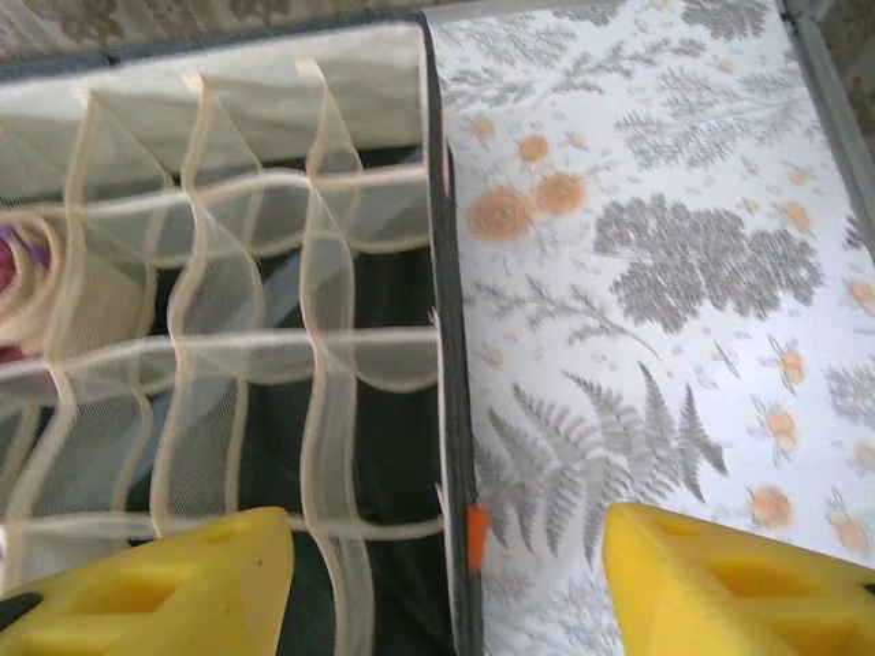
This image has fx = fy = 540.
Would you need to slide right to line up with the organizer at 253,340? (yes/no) no
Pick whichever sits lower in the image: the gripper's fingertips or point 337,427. the gripper's fingertips
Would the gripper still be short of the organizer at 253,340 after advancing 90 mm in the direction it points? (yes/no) yes
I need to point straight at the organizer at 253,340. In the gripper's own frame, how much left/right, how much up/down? 86 mm left / 37 mm down
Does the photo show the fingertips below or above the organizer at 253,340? below
